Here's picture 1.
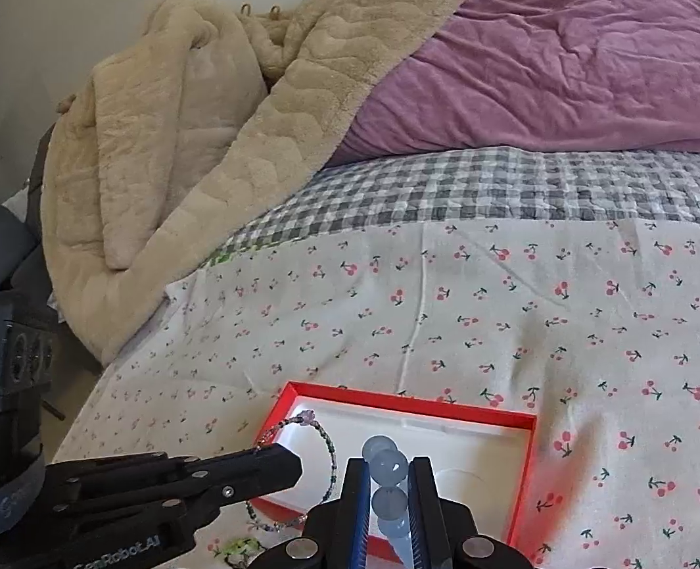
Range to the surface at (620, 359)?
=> ~24.2cm
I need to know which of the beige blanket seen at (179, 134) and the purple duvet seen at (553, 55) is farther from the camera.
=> The beige blanket
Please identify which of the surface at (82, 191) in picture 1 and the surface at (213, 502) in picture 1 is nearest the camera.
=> The surface at (213, 502) in picture 1
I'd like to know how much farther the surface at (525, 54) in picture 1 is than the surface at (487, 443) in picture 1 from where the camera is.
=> ~28.1cm
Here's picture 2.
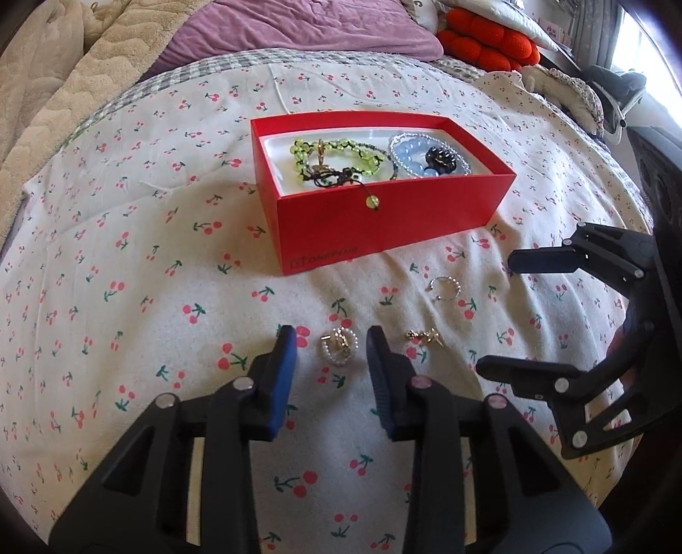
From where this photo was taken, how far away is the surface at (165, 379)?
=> ~10.3cm
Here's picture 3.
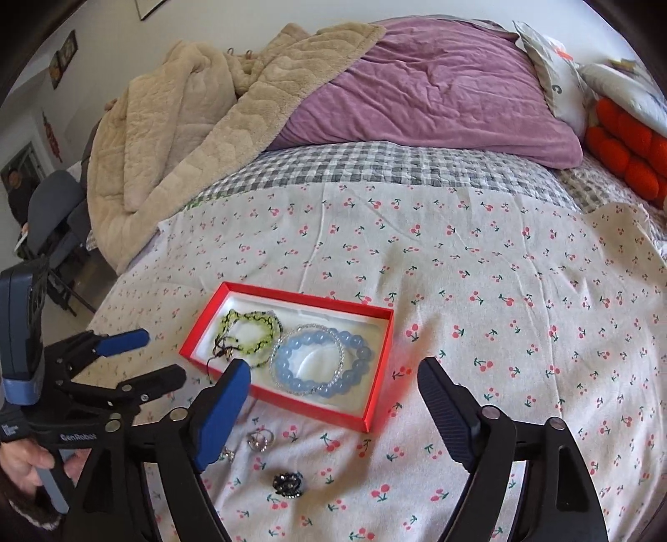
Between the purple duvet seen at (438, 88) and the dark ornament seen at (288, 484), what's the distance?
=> ~71.8cm
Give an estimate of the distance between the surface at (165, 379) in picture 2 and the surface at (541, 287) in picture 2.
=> ~25.5cm
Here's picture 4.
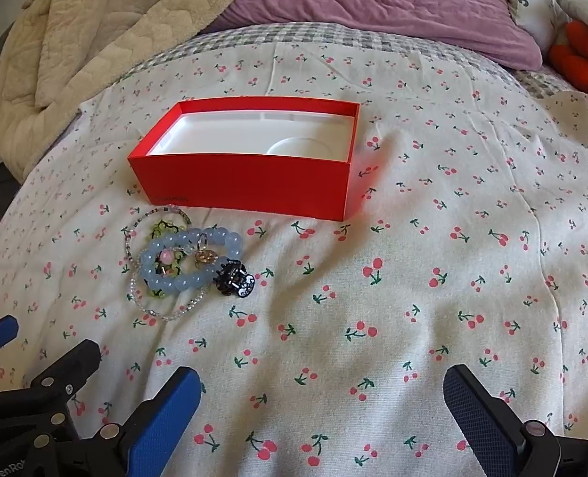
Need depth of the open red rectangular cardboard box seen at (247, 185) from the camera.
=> ~21.0cm
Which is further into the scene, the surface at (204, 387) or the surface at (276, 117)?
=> The surface at (276, 117)
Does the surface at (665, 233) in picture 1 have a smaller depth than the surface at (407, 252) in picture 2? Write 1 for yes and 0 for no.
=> 0
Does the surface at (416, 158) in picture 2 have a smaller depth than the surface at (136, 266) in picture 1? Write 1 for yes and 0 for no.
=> 1
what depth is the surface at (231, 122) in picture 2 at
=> ~24.4cm
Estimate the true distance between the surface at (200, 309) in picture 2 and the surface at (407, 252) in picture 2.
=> ~13.0cm
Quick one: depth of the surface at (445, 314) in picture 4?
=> ~16.6cm
